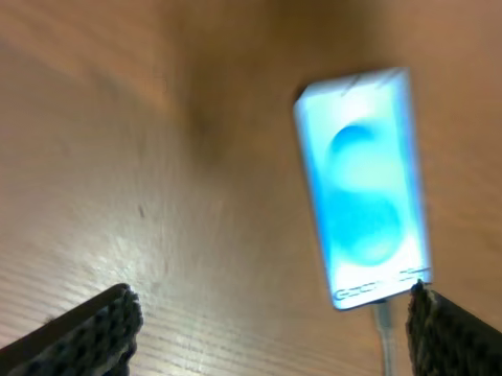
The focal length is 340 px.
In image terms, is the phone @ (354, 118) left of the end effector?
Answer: No
